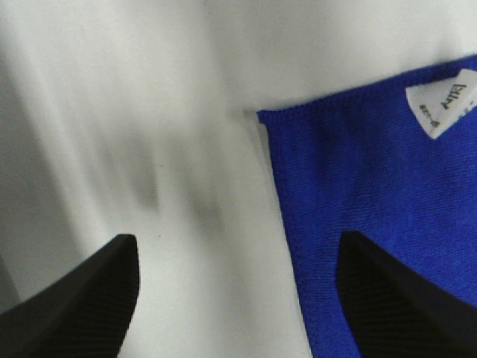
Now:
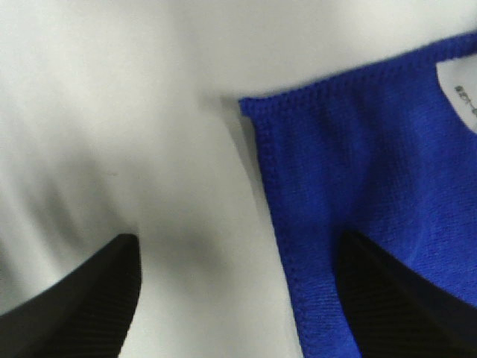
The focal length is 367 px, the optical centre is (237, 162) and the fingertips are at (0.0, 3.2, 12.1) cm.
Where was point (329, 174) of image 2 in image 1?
[325, 171]
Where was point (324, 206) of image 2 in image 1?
[321, 196]
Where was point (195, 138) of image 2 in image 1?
[223, 141]
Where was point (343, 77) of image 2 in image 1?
[335, 96]
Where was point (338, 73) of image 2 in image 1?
[331, 94]
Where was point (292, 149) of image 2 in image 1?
[296, 150]
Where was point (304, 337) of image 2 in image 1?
[305, 306]
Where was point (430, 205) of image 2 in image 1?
[405, 198]
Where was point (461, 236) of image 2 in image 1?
[433, 225]
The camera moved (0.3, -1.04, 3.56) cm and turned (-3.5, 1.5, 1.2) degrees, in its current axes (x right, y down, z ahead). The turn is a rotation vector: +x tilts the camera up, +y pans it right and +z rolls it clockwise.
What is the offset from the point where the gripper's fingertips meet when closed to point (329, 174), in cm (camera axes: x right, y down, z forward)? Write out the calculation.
Match in image 1: (325, 171)
Lens distortion: small
Corrected for the turn = (325, 171) rotated by (3.5, -1.5, -1.2) degrees = (315, 147)
Disparity in y = 147 - 174 = -27 px
Pixels from centre = 147 - 162 = -15 px
Depth = (focal length * move down - pixels from centre * move ahead) / disparity = (367 * (-1.04) - (-15) * 3.56) / (-27) = (-381.68 - (-53.4)) / (-27) = -328.28 / (-27) = 12.2 cm
Right of the camera = (x - centre x) * depth / focal length = (329 - 237) * 12.2 / 367 = 3.1 cm
Down from the camera = (y - centre y) * depth / focal length = (174 - 162) * 12.2 / 367 = 0.4 cm
Offset = (right, down, depth) - fingertips = (3.1, 0.4, 12.2) - (0.0, 3.2, 12.1) = (3.1, -2.8, 0.1) cm
Between the fingers? no
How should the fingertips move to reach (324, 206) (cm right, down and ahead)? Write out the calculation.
Match in image 1: (321, 196)
Lens distortion: small
Corrected for the turn = (321, 196) rotated by (3.5, -1.5, -1.2) degrees = (311, 172)
Disparity in y = 172 - 206 = -34 px
Pixels from centre = 172 - 162 = 10 px
Depth = (focal length * move down - pixels from centre * move ahead) / disparity = (367 * (-1.04) - 10 * 3.56) / (-34) = (-381.68 - 35.6) / (-34) = -417.28 / (-34) = 12.3 cm
Right of the camera = (x - centre x) * depth / focal length = (324 - 237) * 12.3 / 367 = 2.9 cm
Down from the camera = (y - centre y) * depth / focal length = (206 - 162) * 12.3 / 367 = 1.5 cm
Offset = (right, down, depth) - fingertips = (2.9, 1.5, 12.3) - (0.0, 3.2, 12.1) = (2.9, -1.7, 0.2) cm
Between the fingers? maybe
